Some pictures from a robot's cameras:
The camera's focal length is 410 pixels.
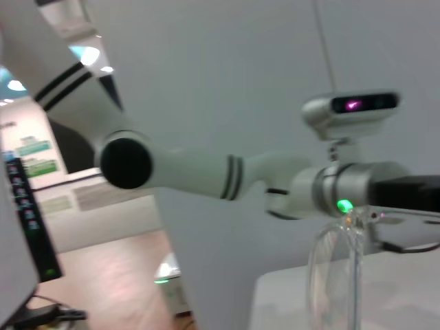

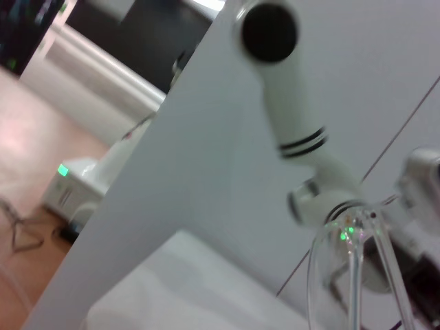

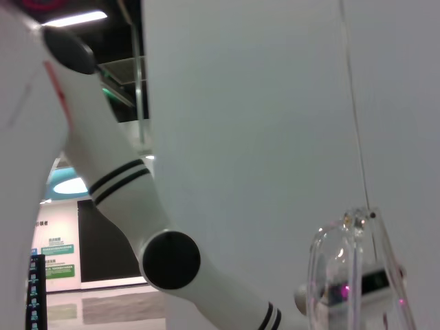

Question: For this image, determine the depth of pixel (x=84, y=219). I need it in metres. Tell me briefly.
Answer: Approximately 7.26 m.

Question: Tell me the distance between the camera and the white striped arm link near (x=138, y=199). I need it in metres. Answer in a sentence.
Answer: It's about 0.43 m away.

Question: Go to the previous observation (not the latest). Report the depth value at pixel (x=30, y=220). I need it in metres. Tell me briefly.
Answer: Looks like 2.00 m.

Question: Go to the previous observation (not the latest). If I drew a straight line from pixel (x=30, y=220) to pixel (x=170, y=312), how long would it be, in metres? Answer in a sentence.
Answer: My estimate is 1.73 m.

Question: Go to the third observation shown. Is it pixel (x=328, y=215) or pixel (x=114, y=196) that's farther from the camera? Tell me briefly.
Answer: Pixel (x=328, y=215), by depth.

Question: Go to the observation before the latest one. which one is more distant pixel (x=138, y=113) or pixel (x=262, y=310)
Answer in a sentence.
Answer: The more distant is pixel (x=138, y=113).

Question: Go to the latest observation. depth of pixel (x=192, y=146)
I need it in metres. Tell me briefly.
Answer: 0.79 m.

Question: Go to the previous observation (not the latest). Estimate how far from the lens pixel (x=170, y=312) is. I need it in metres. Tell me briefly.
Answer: Depth: 0.50 m.

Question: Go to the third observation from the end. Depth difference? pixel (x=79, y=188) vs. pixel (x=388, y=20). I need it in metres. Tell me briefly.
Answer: Close to 6.46 m.

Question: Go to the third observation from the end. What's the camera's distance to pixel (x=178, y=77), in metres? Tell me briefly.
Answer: Around 0.76 m.

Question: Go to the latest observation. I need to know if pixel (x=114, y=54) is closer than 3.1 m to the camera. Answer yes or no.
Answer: No

